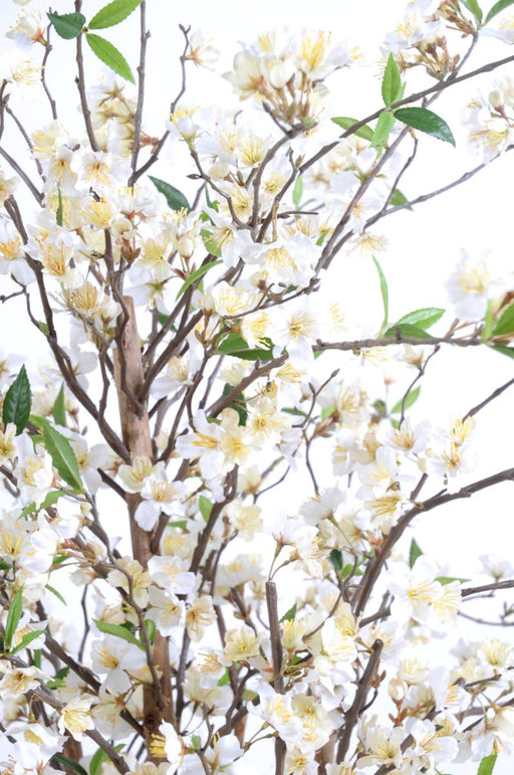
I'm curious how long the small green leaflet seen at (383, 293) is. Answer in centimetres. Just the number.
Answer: 4.8
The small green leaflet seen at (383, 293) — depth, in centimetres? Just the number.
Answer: 91.2
